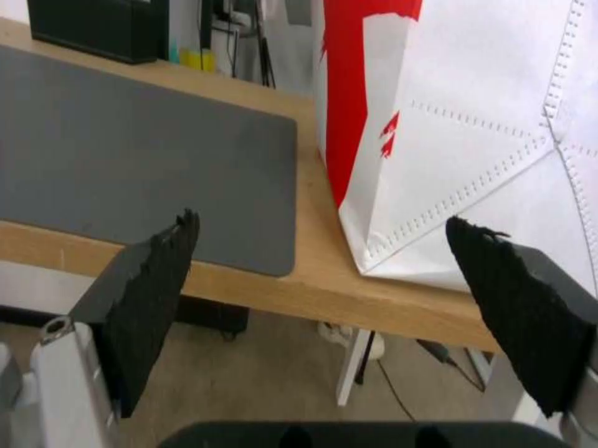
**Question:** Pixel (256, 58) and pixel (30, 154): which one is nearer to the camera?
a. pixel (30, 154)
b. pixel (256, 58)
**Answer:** a.

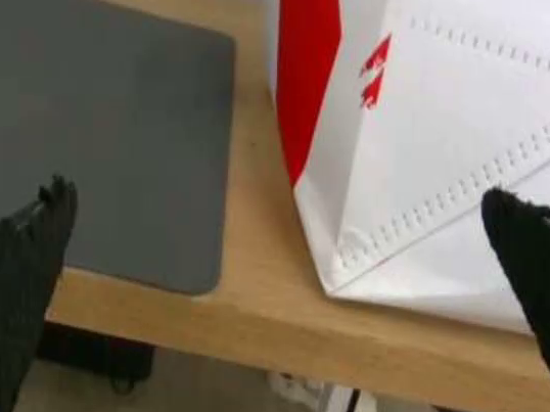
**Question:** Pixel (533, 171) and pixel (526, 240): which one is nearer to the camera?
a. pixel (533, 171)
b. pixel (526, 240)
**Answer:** b.

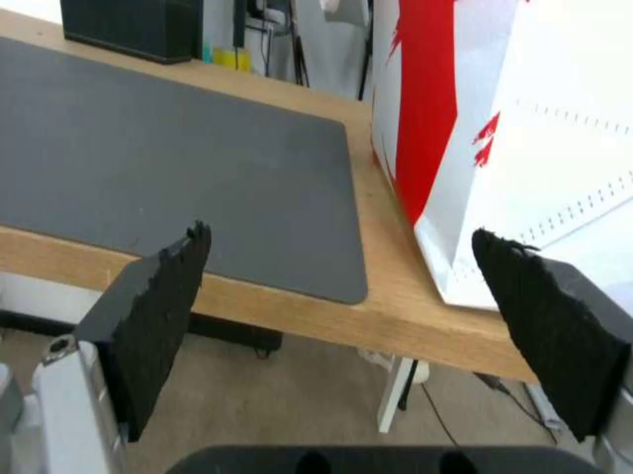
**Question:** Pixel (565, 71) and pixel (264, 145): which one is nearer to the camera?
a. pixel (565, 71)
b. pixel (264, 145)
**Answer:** a.

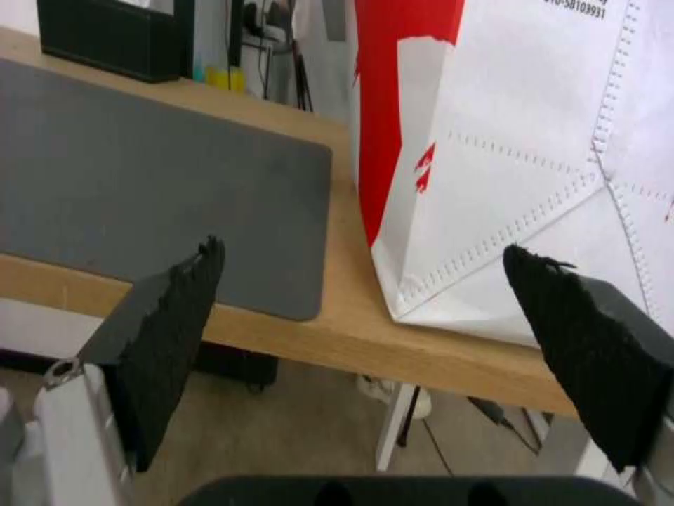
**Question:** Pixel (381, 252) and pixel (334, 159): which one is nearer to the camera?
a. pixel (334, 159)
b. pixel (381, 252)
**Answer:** b.

